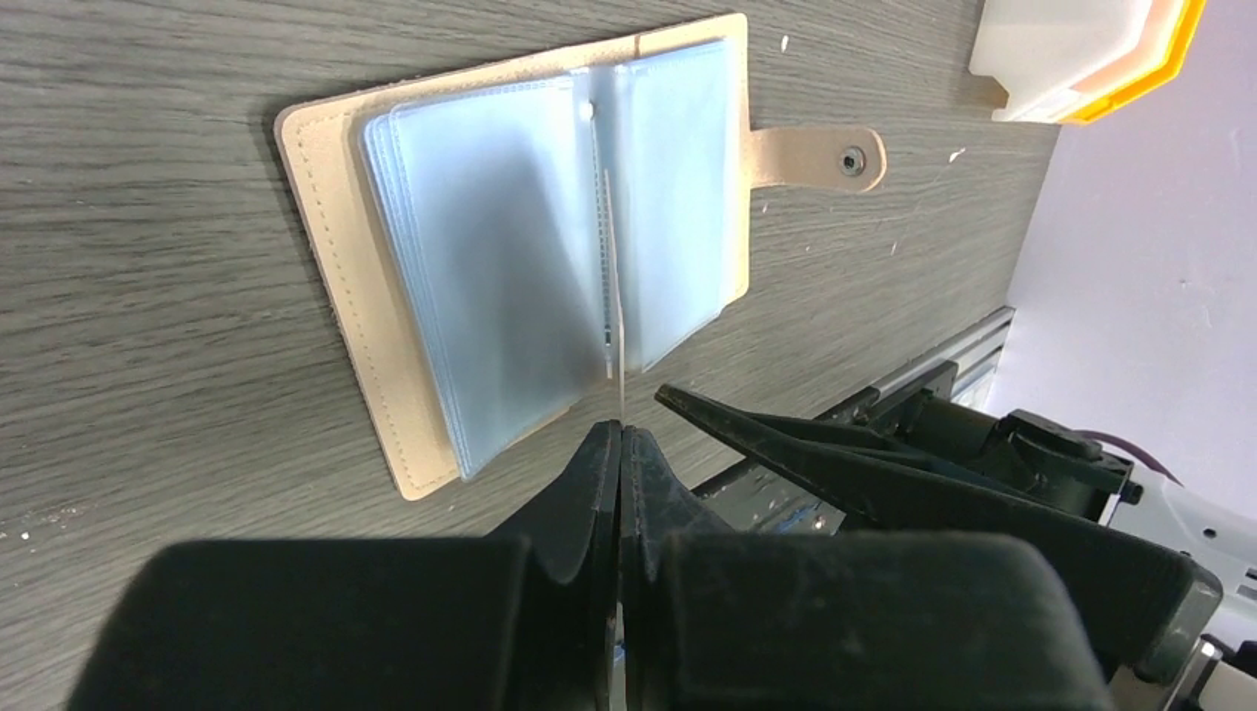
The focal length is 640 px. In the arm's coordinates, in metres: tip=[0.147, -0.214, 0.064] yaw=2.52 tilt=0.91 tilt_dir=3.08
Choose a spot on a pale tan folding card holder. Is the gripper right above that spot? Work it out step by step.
Pale tan folding card holder: pixel (823, 156)
Spot straight below the gripper: (497, 378)
Error right in the picture ≈ 0.124 m
Error up in the picture ≈ 0.050 m
Picture right, in the arm's axes = (cos(yaw), sin(yaw)) = (cos(2.52), sin(2.52)) = (-0.813, 0.582)
Picture up, in the arm's axes = (-sin(yaw), cos(yaw)) = (-0.582, -0.813)
Move = error right × picture right + error up × picture up = 0.124 × (-0.813, 0.582) + 0.050 × (-0.582, -0.813) = (-0.130, 0.032) m
Goal = tip + move = (0.147, -0.214) + (-0.130, 0.032) = (0.017, -0.182) m
Distance to move = √((-0.130)² + 0.032²) = 0.134 m
Lined up (within 0.02 m)? 0.134 ≥ 0.02, so no
